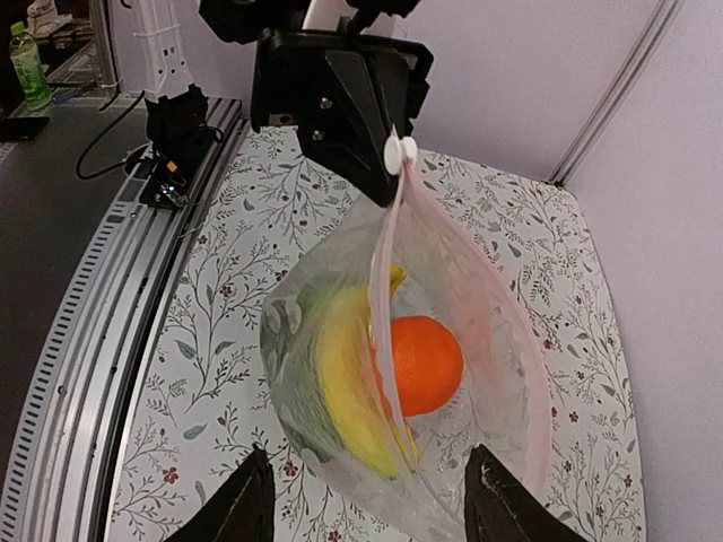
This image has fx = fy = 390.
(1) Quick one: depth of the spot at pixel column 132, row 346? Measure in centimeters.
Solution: Around 40.5 cm.
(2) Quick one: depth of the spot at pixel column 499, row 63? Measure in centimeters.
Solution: Around 62.0 cm.
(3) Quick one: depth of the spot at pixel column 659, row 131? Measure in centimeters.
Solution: Around 51.3 cm.
